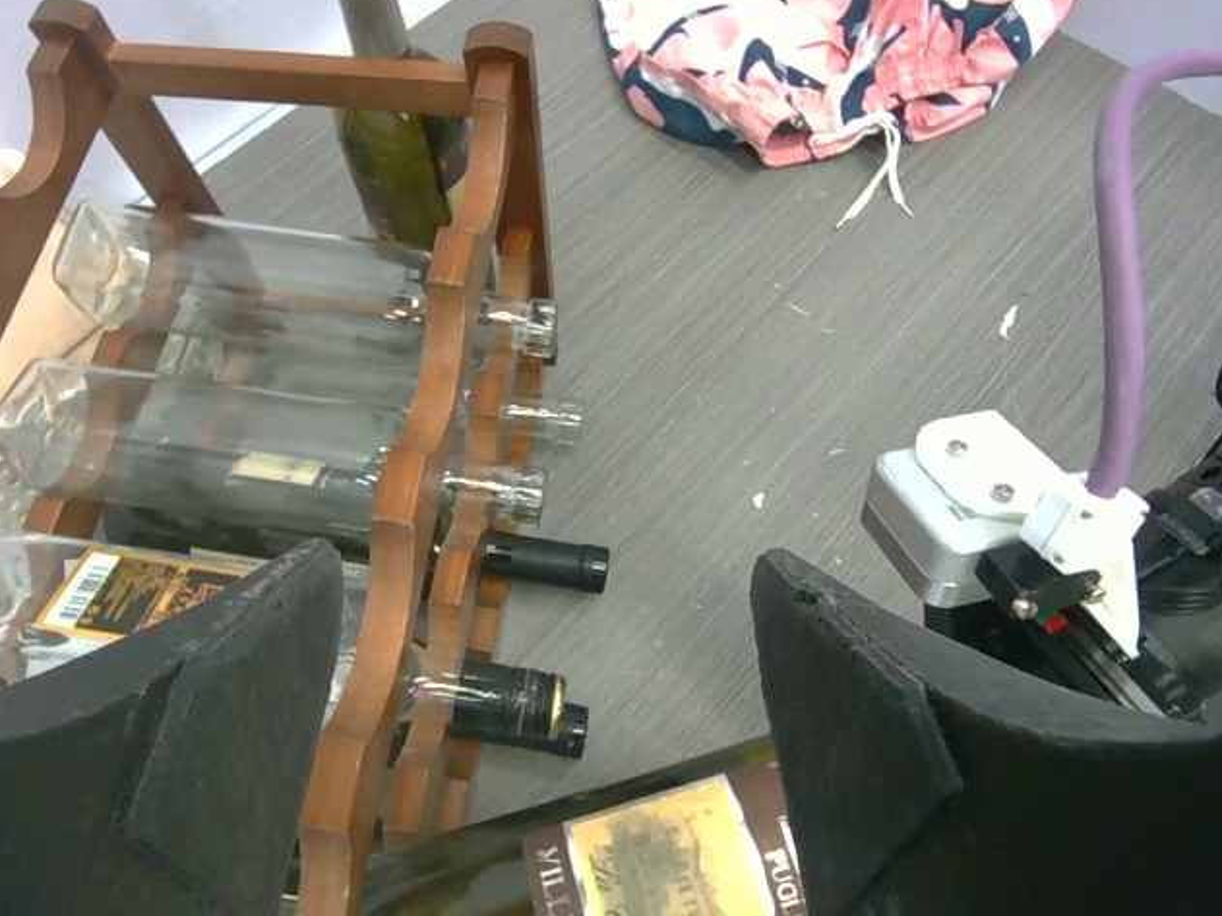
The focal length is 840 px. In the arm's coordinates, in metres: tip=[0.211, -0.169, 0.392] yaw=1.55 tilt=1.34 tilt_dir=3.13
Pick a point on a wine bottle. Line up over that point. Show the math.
Wine bottle: at (663, 843)
Going straight down, the gripper lands at: (585, 776)
Gap right in the picture ≈ 0.029 m
Gap up in the picture ≈ -0.042 m
Picture right, in the arm's axes = (cos(yaw), sin(yaw)) = (cos(1.55), sin(1.55)) = (0.021, 1.000)
Picture up, in the arm's axes = (-sin(yaw), cos(yaw)) = (-1.000, 0.021)
Move = gap right × picture right + gap up × picture up = 0.029 × (0.021, 1.000) + (-0.042) × (-1.000, 0.021) = (0.043, 0.028) m
Target = tip + move = (0.211, -0.169) + (0.043, 0.028) = (0.254, -0.141) m
Distance to move = √(0.043² + 0.028²) = 0.051 m
Lined up before moving (within 0.02 m)? 0.051 ≥ 0.02, so no
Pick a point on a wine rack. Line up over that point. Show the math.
Wine rack: at (97, 74)
Going straight down, the gripper lands at: (585, 776)
Gap right in the picture ≈ -0.222 m
Gap up in the picture ≈ 0.289 m
Picture right, in the arm's axes = (cos(yaw), sin(yaw)) = (cos(1.55), sin(1.55)) = (0.021, 1.000)
Picture up, in the arm's axes = (-sin(yaw), cos(yaw)) = (-1.000, 0.021)
Move = gap right × picture right + gap up × picture up = -0.222 × (0.021, 1.000) + 0.289 × (-1.000, 0.021) = (-0.294, -0.216) m
Target = tip + move = (0.211, -0.169) + (-0.294, -0.216) = (-0.083, -0.385) m
Distance to move = √((-0.294)² + (-0.216)²) = 0.365 m
Lined up before moving (within 0.02 m)? 0.365 ≥ 0.02, so no
